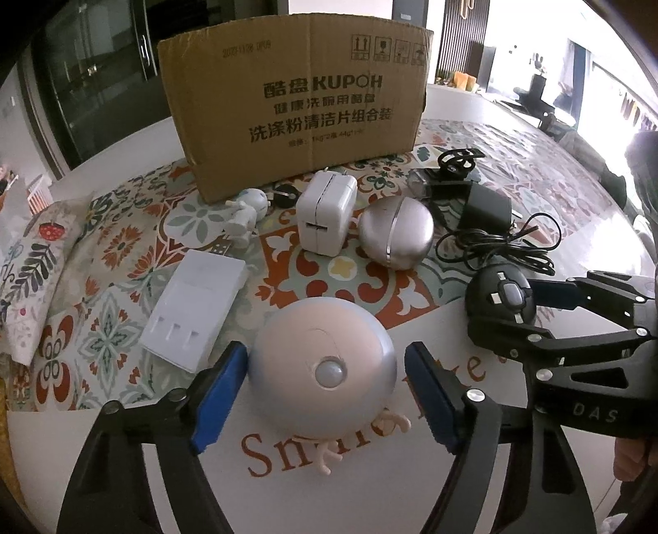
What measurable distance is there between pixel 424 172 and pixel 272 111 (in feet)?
0.450

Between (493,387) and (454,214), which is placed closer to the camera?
(493,387)

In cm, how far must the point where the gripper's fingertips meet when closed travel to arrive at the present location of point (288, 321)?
2.9

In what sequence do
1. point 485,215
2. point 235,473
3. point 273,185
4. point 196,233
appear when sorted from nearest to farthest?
point 235,473
point 485,215
point 196,233
point 273,185

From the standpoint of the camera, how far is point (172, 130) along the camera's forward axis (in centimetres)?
34.8

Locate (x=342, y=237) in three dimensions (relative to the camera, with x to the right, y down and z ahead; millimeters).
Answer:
(10, -26, 156)

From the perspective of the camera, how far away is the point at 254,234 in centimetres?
18.5

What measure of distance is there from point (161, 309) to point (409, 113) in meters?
0.275

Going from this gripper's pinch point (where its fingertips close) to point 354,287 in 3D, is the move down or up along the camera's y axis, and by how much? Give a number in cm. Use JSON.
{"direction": "up", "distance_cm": 2.9}

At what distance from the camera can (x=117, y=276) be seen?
16.4cm

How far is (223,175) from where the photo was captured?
18.0 centimetres

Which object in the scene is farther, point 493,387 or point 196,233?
point 196,233

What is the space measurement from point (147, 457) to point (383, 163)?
322mm

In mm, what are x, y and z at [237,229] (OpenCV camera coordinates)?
(-58, -33, 156)

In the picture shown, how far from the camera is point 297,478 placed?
98 millimetres

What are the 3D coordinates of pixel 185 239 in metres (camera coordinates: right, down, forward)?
(-0.116, -0.033, 0.184)

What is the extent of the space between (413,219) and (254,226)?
0.110m

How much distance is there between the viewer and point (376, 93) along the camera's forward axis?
17.5 centimetres

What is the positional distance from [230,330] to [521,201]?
325 mm

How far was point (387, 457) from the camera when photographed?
0.103 metres

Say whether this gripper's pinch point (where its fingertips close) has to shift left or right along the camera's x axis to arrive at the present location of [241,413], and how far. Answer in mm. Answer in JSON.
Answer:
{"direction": "left", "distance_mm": 45}

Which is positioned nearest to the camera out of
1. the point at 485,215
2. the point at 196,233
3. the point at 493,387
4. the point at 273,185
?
the point at 493,387

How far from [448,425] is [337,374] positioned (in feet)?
0.161

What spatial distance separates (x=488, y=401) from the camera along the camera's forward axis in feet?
0.211

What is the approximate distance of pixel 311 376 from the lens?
3.85 inches

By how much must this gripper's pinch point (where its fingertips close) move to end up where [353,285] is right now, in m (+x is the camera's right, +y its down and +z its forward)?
(0.018, -0.031, 0.029)

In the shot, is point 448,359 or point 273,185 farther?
point 273,185
